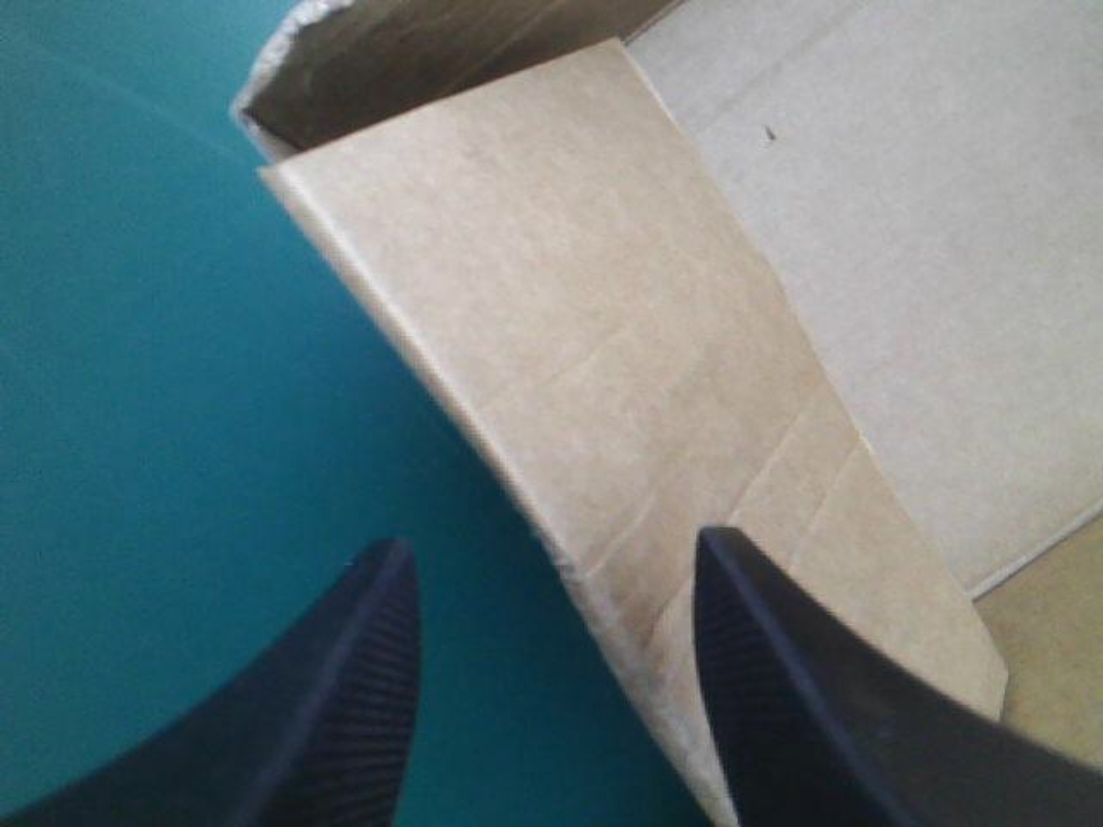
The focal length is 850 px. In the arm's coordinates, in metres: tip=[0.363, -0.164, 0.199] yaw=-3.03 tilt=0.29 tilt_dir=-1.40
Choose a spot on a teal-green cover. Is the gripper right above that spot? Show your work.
Teal-green cover: pixel (157, 345)
Where the gripper would land: (555, 578)
Offset right in the picture ~ -0.110 m
Offset up in the picture ~ 0.034 m
Picture right, in the arm's axes = (cos(yaw), sin(yaw)) = (cos(-3.03), sin(-3.03)) = (-0.994, -0.111)
Picture up, in the arm's axes = (-sin(yaw), cos(yaw)) = (0.111, -0.994)
Move = offset right * picture right + offset up * picture up = -0.110 * (-0.994, -0.111) + 0.034 * (0.111, -0.994) = (0.113, -0.022) m
Goal = tip + move = (0.363, -0.164) + (0.113, -0.022) = (0.476, -0.186) m
Length of the move = sqrt(0.113**2 + (-0.022)**2) = 0.115 m
Lined up (within 0.02 m)? 0.115 >= 0.02, so no
